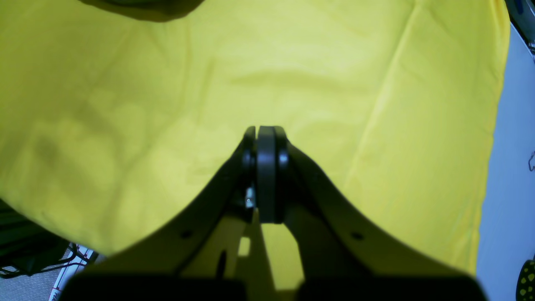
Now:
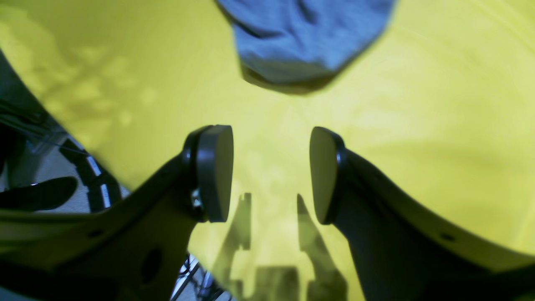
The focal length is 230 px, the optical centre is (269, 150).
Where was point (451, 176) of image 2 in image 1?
[305, 100]
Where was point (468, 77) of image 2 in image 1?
[318, 13]
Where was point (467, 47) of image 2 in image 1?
out of view
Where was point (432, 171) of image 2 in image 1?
[291, 97]
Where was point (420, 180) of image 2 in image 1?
[281, 105]
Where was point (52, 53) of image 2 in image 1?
out of view
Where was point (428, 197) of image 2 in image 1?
[288, 120]
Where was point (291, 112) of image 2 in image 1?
[146, 40]
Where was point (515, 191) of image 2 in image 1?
[351, 108]
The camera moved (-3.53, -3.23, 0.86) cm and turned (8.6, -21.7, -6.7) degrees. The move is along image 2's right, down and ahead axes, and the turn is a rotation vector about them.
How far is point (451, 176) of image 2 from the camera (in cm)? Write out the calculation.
Same point in image 1: (305, 100)
Lens distortion: small
With the camera's turn undone = (305, 100) rotated by (-8.6, 21.7, 6.7) degrees = (408, 142)
Shift in x = 408 - 451 = -43 px
Pixels from centre = 408 - 269 = 139 px
Depth = (focal length · move right - pixels from centre · move ahead) / shift = (230 · (-3.53) - 139 · 0.86) / (-43) = (-811.9 - 119.54) / (-43) = -931.44 / (-43) = 21.7 cm
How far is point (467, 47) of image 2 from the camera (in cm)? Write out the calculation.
Same point in image 1: out of view, so can't triangulate
Estimated depth ≈ 24.3 cm
